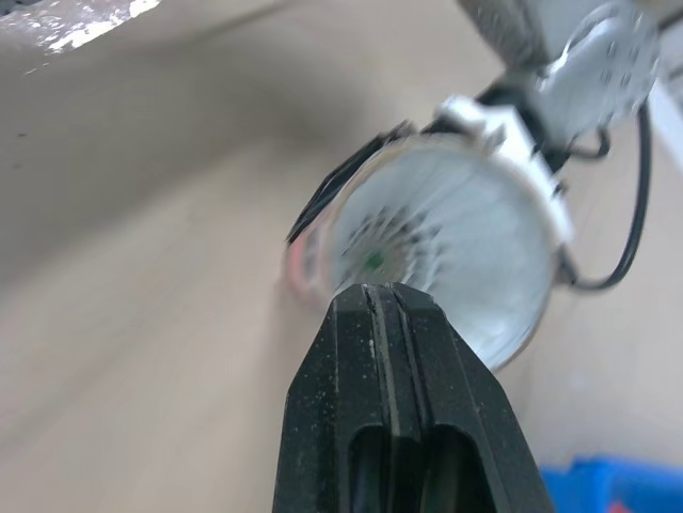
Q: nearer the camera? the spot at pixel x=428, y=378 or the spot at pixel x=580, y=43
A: the spot at pixel x=428, y=378
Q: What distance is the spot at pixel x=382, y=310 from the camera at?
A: about 7.6 cm
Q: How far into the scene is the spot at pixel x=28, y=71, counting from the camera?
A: about 19.6 cm
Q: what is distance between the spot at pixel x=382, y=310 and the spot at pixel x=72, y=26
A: about 23.5 cm
